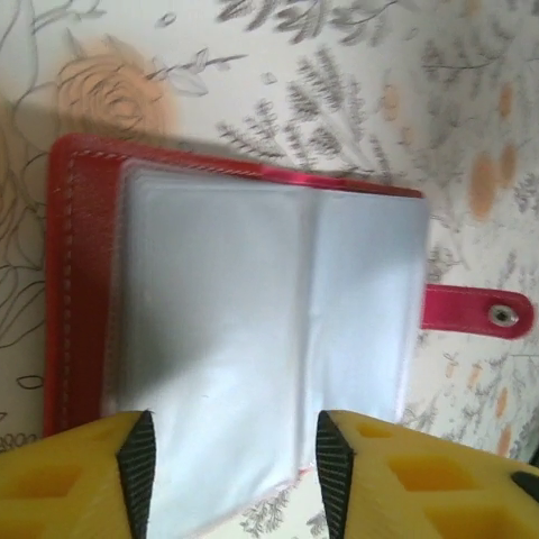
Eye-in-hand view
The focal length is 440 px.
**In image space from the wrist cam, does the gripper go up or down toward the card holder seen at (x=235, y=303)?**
The answer is up.

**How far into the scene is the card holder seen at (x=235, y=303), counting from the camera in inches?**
Somewhere near 4.5 in.

